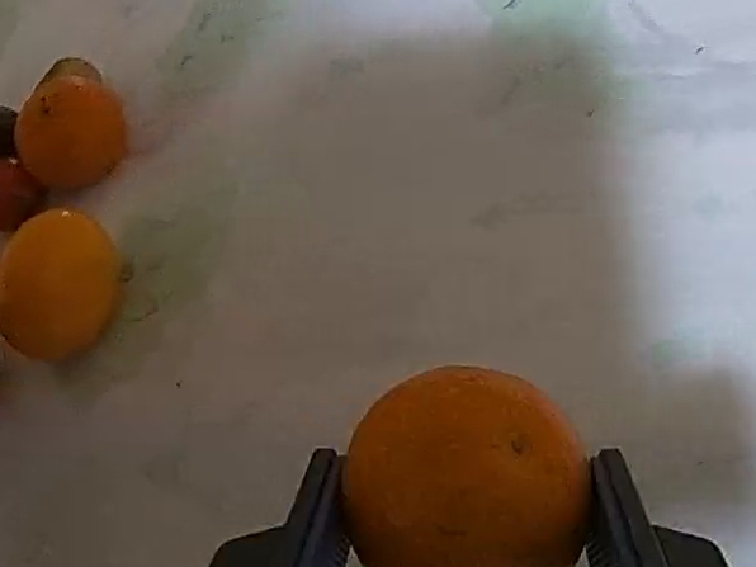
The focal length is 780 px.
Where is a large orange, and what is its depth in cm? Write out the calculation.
Position in the image: (466, 475)
Endpoints: (343, 495), (589, 495)
Span in the image = 589 - 343 = 246 px
Physical span ~ 3.6 cm
Depth = focal length * physical span / span in the image = 780 * 3.6 / 246 = 11.4 cm
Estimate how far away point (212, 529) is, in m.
0.174
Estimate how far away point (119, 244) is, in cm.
22.9
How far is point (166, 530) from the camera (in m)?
0.177
